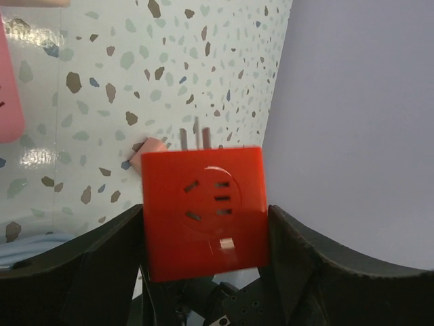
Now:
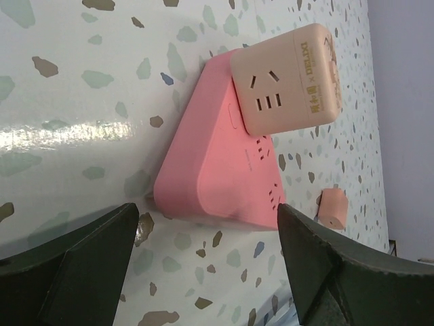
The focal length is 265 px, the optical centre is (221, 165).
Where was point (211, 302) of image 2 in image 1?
out of view
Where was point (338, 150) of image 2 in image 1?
[191, 107]
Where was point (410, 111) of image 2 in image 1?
[300, 103]
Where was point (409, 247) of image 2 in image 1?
hidden
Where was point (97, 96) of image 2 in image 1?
out of view
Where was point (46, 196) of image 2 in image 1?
out of view
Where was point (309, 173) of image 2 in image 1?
[128, 113]
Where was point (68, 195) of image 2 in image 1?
out of view
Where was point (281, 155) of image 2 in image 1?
[73, 74]
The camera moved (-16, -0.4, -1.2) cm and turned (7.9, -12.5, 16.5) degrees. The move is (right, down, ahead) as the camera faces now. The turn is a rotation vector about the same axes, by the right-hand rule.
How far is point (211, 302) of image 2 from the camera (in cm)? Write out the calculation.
Match in image 1: out of view, so can't triangulate
Estimated depth ≈ 20.2 cm
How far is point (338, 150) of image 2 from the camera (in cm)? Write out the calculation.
Match in image 1: (191, 107)
Lens distortion: small
Corrected for the turn = (191, 107) rotated by (-7.9, 12.5, -16.5) degrees = (239, 147)
Disparity in x = 239 − 338 = -99 px
Pixels from centre = 239 − 221 = 18 px
Depth = (focal length × move right − pixels from centre × move ahead) ÷ disparity = (265 × (-16) − 18 × (-1.2)) ÷ (-99) = (-4240 − (-21.6)) ÷ (-99) = -4218.4 ÷ (-99) = 42.6 cm
